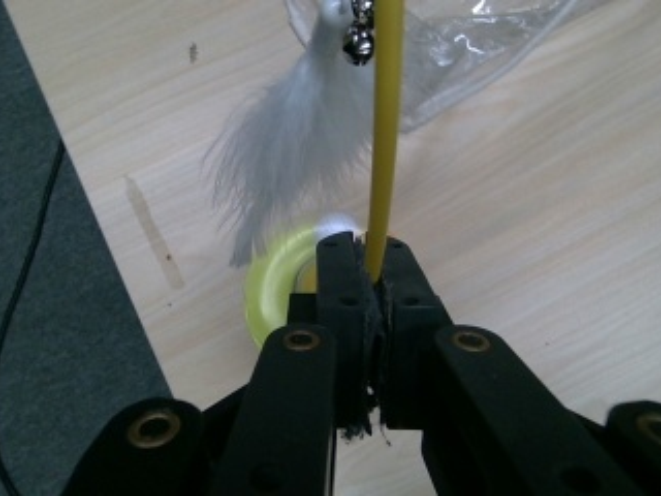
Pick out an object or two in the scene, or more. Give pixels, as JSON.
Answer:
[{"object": "feather", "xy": [296, 145]}]

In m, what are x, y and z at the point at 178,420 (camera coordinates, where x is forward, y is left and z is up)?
(0.059, 0.020, -0.023)

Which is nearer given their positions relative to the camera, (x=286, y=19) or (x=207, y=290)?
(x=207, y=290)

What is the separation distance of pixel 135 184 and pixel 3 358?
0.846 m

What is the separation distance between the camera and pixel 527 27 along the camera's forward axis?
329 millimetres

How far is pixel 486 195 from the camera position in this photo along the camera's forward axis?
1.016ft

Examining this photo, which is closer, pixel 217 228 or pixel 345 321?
pixel 345 321

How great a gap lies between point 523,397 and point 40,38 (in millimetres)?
401

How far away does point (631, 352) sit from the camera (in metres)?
0.294

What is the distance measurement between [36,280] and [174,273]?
2.661ft

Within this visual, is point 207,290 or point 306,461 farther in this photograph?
point 207,290

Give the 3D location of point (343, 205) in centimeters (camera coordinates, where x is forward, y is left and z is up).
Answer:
(30.7, -0.9, 2.9)

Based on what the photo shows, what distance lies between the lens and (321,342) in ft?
0.244

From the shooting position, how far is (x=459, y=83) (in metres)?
0.321

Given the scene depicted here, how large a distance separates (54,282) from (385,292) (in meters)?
1.019

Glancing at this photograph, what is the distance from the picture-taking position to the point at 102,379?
2.942 feet

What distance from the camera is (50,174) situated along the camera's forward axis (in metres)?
0.957

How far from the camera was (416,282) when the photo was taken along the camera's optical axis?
0.316 feet
